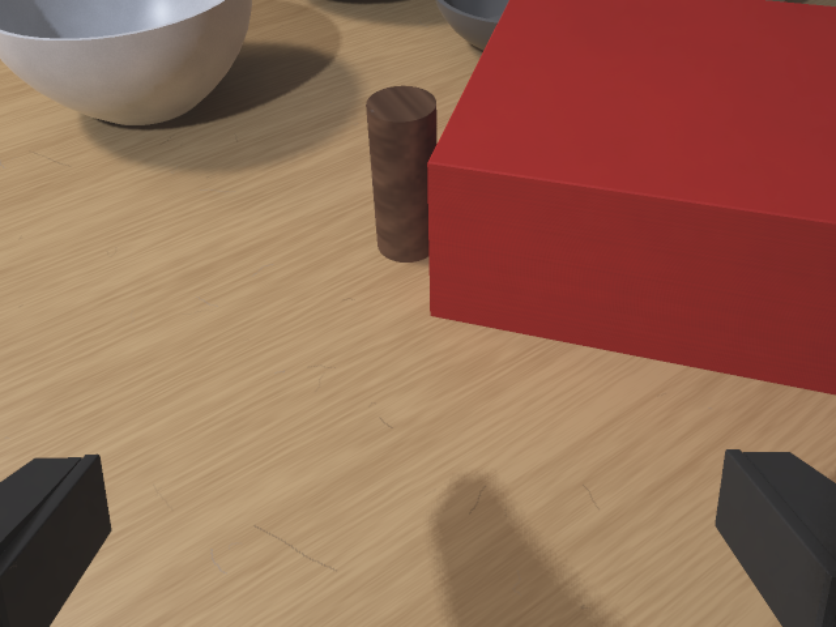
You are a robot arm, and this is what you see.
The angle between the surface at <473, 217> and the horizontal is 90°.
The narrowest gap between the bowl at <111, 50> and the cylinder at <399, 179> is 0.111 m.
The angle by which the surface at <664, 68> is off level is 0°.
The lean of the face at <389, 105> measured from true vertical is 90°.
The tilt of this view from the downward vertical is 45°.
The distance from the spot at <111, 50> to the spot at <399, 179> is 0.145 m.
